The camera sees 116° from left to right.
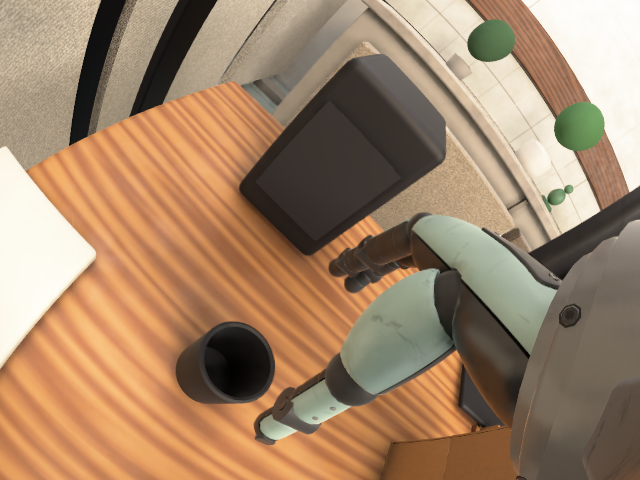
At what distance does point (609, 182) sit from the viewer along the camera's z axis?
1484mm

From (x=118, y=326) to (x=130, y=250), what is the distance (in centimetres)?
7.4

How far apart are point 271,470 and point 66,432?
0.184 metres

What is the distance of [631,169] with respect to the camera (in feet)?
4.468

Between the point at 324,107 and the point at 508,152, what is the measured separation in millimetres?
1105

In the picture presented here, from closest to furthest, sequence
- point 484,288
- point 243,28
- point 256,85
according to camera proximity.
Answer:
1. point 484,288
2. point 243,28
3. point 256,85

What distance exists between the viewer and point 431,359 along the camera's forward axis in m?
0.074

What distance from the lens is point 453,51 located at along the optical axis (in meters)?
1.531

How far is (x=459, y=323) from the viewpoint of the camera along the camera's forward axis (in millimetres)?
65

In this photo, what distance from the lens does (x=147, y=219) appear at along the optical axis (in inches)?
11.23

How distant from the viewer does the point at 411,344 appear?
0.073 m

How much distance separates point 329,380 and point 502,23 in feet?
4.835

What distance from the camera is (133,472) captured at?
168mm

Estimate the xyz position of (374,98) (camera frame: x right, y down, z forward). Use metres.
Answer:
(0.048, -0.125, 0.257)

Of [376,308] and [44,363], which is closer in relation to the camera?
[376,308]

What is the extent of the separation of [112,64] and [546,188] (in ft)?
7.757

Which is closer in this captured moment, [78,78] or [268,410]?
[268,410]

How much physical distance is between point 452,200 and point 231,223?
112.9cm

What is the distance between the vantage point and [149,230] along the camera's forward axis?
0.282m

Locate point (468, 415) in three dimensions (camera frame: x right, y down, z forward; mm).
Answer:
(266, 314, 463)

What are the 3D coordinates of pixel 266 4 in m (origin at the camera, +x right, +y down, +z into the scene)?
(-0.186, -0.820, 0.878)

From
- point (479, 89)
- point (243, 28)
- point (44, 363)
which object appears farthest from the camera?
point (479, 89)

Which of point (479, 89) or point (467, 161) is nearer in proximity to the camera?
point (467, 161)
